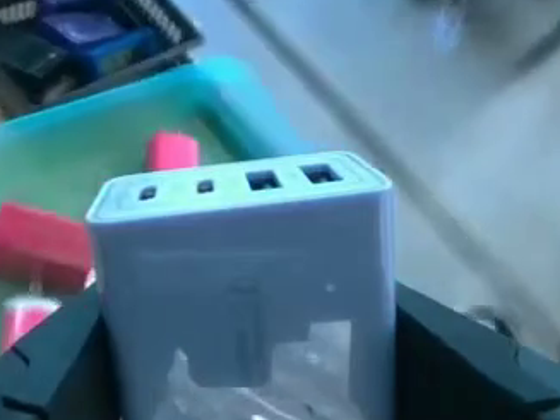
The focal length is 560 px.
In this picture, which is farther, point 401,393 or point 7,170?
point 7,170

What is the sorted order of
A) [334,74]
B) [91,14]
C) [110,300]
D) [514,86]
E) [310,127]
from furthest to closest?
[514,86]
[334,74]
[310,127]
[91,14]
[110,300]

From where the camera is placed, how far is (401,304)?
95mm

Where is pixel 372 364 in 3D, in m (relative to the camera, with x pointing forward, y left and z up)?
(0.087, -0.014, -0.023)

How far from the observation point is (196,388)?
83mm

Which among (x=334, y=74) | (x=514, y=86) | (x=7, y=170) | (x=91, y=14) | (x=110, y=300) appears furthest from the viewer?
(x=514, y=86)

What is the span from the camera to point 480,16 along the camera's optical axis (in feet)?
9.356

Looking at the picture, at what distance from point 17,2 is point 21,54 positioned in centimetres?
5.0

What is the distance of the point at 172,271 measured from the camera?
0.257 feet

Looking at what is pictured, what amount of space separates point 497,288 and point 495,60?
1.242 m

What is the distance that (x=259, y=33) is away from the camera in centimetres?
193.2

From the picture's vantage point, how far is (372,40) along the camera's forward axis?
2.278 metres

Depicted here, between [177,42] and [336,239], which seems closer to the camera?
[336,239]

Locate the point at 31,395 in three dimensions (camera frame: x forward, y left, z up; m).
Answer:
(0.059, 0.028, -0.021)

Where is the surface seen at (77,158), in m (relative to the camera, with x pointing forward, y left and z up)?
(0.360, 0.136, 0.035)

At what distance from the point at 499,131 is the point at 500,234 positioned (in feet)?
1.778

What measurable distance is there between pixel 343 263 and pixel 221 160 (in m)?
0.347

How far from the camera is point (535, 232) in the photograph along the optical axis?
220.5cm

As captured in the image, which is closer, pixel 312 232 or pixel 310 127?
pixel 312 232

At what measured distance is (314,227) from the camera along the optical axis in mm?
80

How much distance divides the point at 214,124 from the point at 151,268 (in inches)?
14.22

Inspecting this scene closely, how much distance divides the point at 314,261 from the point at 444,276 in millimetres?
1840

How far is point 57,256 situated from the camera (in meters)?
0.282
